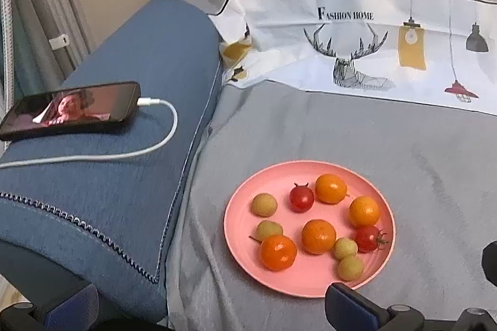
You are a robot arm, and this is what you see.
Is the blue sofa armrest at (99,222) farther from the camera than the pink plate at (310,275), or is it the other way around?
[A] the pink plate [B] the blue sofa armrest
Answer: [A]
Let me know the depth of the phone at (104,106).
[A] 7.6 inches [B] 13.4 inches
Answer: [B]
How long would a straight line from the phone at (104,106) to the tomato at (276,250) be?
[A] 9.1 inches [B] 17.3 inches
Answer: [A]
How much jaw opening does the tomato at (276,250) require?
[A] 2.5 inches [B] 1.5 inches
Answer: [B]
what depth is the tomato at (276,250) at
[A] 6.9 inches [B] 13.9 inches
Answer: [B]
